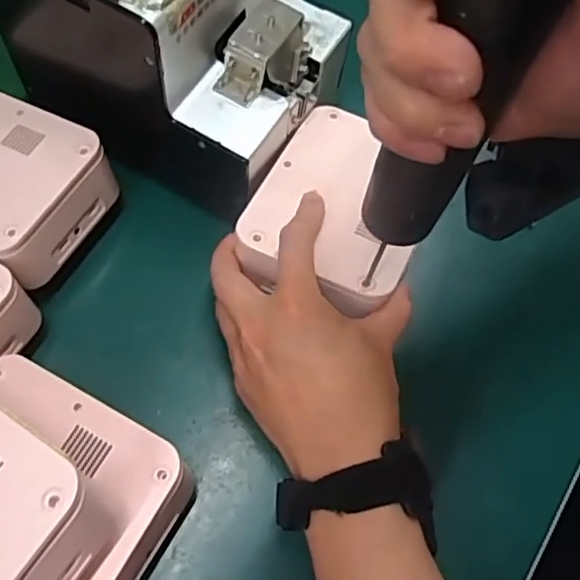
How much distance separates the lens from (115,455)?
0.297 m

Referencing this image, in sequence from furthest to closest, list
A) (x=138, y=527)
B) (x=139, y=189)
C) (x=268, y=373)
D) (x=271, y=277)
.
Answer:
(x=139, y=189)
(x=271, y=277)
(x=268, y=373)
(x=138, y=527)

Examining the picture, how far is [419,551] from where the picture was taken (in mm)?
278

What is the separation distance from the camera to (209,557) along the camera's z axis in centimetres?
33.2

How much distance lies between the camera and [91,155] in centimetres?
36.7

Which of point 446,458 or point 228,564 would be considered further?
point 446,458

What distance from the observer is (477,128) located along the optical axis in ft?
0.664

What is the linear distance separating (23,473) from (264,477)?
15.7 centimetres

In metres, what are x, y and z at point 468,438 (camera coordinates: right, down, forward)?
(0.114, 0.096, 0.397)

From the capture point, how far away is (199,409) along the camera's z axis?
0.372 metres

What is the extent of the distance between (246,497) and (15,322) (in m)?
0.172

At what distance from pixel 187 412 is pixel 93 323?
8.6 centimetres

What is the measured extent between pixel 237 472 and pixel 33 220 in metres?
0.189

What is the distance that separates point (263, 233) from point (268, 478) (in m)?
0.145

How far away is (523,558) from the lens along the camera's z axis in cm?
35.9

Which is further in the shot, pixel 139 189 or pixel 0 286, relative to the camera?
pixel 139 189

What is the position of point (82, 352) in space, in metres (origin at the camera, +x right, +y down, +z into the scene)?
(-0.132, 0.040, 0.377)

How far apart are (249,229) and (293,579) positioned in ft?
0.654

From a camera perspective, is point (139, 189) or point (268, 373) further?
point (139, 189)

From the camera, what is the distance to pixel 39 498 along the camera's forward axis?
229mm

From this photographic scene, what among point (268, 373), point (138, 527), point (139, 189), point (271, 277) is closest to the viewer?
point (138, 527)

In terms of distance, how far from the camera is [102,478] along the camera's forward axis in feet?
0.960

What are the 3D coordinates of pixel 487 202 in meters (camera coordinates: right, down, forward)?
(0.085, -0.037, 0.277)
